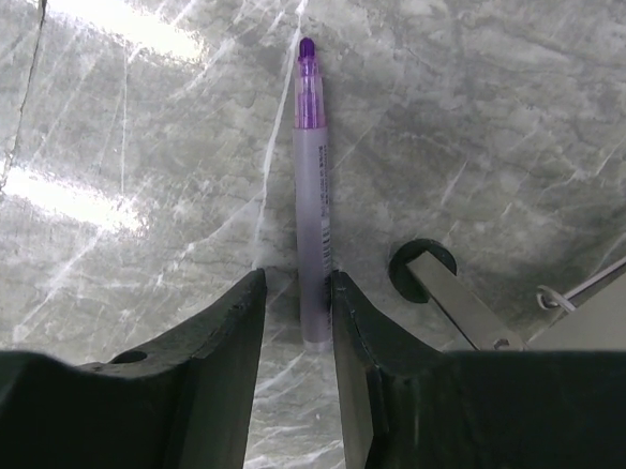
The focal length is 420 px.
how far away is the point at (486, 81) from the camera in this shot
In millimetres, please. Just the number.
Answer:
137
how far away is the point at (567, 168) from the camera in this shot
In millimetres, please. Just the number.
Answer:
152
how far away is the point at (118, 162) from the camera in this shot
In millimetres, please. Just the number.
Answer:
131
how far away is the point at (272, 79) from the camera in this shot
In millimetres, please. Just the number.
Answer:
128
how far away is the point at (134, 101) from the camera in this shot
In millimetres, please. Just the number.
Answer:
125
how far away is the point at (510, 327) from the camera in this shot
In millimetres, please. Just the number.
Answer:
174
